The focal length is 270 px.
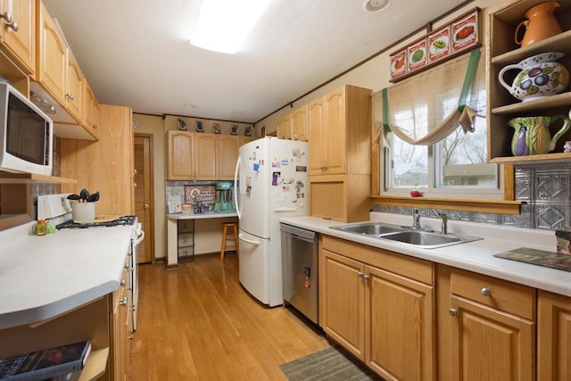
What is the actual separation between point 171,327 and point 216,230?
2.42 m

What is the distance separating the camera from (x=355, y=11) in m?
1.82

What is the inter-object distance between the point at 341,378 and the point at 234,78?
2.86 meters

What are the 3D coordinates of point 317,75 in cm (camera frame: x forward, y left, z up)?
(288, -34, 123)

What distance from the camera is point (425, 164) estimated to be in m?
2.11

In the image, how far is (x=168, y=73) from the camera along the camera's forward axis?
278cm

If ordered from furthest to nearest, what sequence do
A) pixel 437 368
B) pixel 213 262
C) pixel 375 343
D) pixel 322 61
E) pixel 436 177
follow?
pixel 213 262, pixel 322 61, pixel 436 177, pixel 375 343, pixel 437 368

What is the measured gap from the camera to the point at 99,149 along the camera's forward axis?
9.20 ft

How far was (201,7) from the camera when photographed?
1.74 metres

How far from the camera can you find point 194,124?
4.50 m

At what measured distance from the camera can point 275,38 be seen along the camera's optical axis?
7.07 ft

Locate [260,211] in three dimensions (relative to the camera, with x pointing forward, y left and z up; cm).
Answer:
(269, 25, -21)

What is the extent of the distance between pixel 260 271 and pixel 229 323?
1.80 ft

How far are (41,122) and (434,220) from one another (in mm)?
2353

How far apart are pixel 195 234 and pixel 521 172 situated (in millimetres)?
4208

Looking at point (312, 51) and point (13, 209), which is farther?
point (312, 51)

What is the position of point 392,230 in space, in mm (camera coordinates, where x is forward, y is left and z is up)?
(2105, -836, -315)

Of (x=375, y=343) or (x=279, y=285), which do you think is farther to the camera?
(x=279, y=285)

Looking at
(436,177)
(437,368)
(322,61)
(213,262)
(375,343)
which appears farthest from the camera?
(213,262)

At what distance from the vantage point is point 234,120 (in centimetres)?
480

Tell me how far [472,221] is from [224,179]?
11.8ft

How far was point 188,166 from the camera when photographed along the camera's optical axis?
13.9 feet

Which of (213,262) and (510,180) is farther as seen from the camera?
(213,262)
